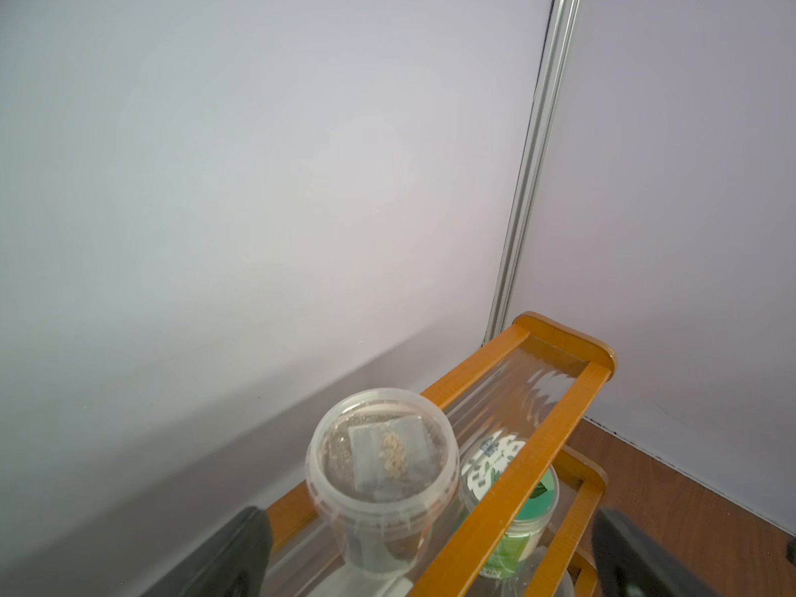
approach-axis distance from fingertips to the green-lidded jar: 11.2 cm
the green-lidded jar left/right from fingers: right by 4.2 cm
